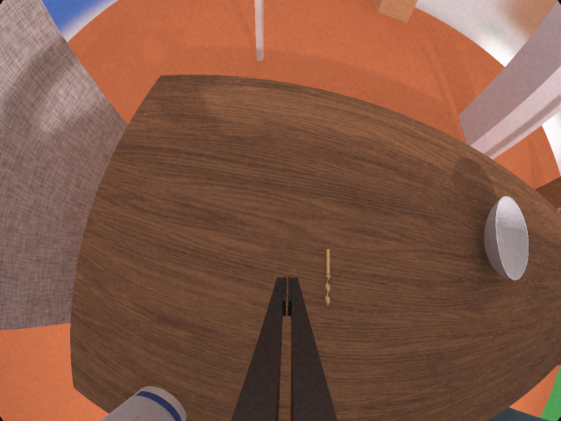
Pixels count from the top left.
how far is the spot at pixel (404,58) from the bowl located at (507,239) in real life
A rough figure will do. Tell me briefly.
roughly 195 centimeters

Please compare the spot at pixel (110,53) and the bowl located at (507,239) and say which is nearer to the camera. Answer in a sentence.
Pretty sure it's the bowl located at (507,239).

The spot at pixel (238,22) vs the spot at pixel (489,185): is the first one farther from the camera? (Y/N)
Y.

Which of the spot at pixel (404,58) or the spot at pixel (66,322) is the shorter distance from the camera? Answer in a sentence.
Pretty sure it's the spot at pixel (66,322).

